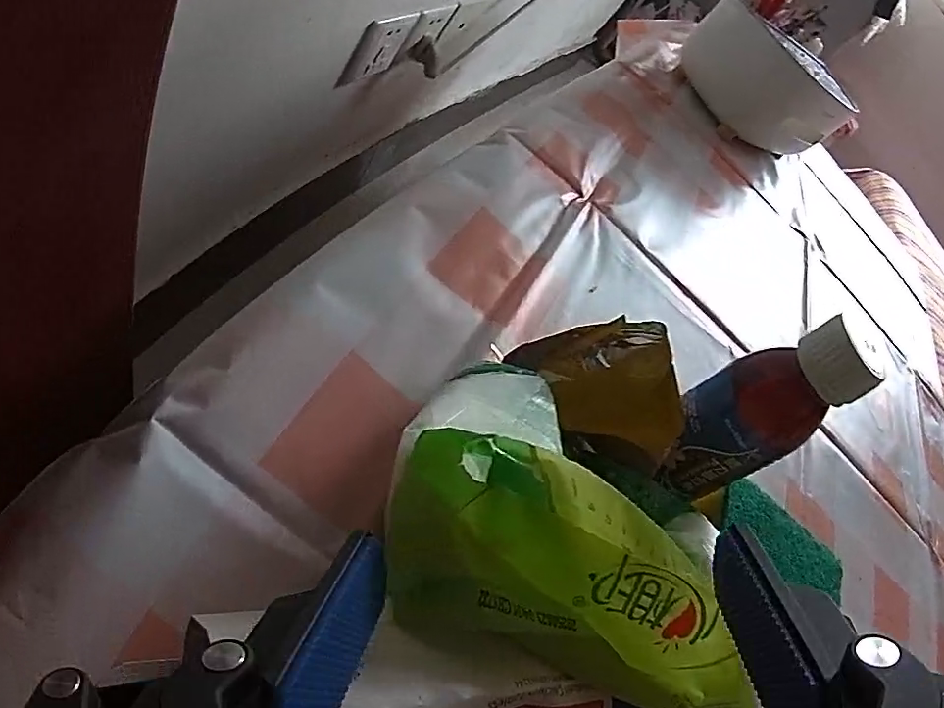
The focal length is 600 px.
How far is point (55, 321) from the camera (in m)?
0.147
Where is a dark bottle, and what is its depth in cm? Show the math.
Position in the image: (765, 401)
Edges: (734, 360), (793, 450)
Size in pixels = sqrt((793 - 734)**2 + (450 - 360)**2) = 108 px
Real size ~ 4.2 cm
Distance from the camera = focal length * real size / size in pixels = 600 * 4.2 / 108 = 23.3 cm
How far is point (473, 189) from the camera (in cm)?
28.8
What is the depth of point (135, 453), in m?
0.143
